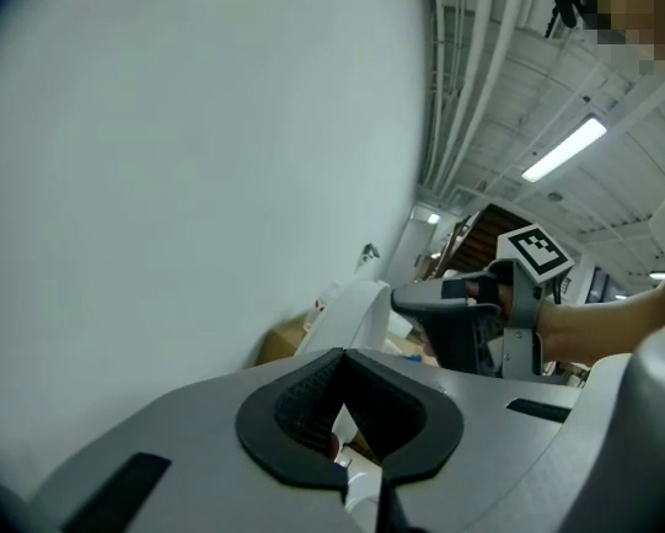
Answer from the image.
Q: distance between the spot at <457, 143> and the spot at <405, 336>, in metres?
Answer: around 2.33 m
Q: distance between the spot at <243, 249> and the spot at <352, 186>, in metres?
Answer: around 0.55 m
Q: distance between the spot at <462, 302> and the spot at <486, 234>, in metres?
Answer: around 4.37 m
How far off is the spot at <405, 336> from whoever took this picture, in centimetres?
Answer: around 184 cm
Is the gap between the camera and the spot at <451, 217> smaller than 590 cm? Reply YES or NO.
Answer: YES
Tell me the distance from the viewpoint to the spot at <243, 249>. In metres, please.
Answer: around 0.40 m
